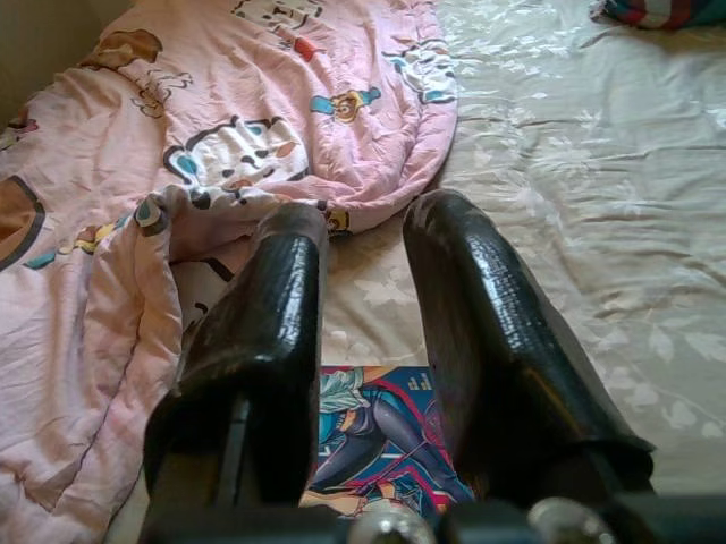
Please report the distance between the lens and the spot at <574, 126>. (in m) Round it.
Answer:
0.65
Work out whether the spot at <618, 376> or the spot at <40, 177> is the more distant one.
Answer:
spot at <40, 177>
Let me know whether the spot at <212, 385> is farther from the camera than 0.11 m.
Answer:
No.
